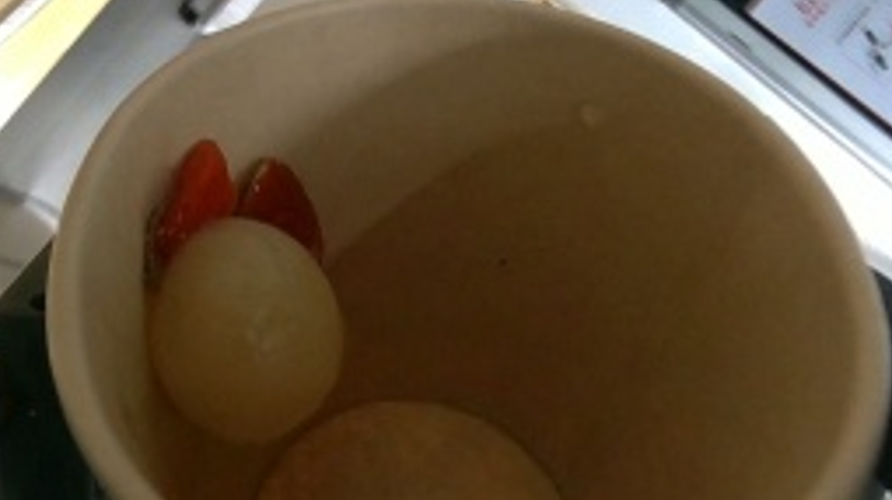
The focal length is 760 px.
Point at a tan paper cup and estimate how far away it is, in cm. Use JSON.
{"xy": [596, 267], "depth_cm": 11.5}
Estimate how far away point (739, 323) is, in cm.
8.6
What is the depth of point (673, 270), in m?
0.097
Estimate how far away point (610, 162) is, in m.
0.104
